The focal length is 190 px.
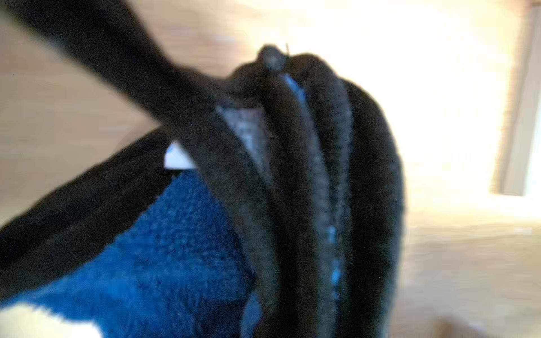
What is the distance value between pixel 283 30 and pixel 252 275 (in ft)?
0.430

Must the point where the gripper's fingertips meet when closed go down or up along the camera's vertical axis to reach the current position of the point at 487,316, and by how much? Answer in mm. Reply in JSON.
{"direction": "down", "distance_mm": 91}

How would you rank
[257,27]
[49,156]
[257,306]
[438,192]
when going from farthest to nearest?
[438,192]
[257,27]
[49,156]
[257,306]

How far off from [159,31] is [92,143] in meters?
0.064

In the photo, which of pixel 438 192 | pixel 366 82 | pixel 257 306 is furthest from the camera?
pixel 438 192

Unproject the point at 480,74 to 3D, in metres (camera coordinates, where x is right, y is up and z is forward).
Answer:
(0.199, 0.084, 0.180)

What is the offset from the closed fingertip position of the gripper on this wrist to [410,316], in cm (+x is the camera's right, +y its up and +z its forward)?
(11.6, -6.6, 6.4)

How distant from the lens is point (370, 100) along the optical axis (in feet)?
0.219

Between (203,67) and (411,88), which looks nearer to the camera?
(203,67)

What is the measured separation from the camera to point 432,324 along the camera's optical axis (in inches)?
6.62

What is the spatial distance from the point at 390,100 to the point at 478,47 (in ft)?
0.398

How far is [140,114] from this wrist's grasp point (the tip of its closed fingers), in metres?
0.104

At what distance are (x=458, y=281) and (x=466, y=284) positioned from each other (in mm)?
13

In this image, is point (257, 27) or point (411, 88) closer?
point (257, 27)

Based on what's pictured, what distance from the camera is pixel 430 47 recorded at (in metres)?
0.160

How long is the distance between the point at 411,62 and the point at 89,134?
0.222m

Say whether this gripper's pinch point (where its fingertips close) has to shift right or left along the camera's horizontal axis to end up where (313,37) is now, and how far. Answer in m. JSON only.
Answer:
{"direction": "right", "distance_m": 0.027}

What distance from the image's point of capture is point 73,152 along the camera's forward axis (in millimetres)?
91

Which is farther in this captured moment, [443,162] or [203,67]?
[443,162]

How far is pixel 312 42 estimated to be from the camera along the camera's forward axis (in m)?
0.127

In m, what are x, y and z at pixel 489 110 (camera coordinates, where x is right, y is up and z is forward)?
(0.213, 0.053, 0.185)

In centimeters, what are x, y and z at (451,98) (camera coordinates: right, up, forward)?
(15.9, 5.9, 16.9)

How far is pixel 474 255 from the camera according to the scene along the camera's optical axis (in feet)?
0.601

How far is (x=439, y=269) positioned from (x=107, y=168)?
255 millimetres

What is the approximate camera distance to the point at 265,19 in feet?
0.384

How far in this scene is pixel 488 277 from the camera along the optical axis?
19.1cm

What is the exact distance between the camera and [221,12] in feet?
0.359
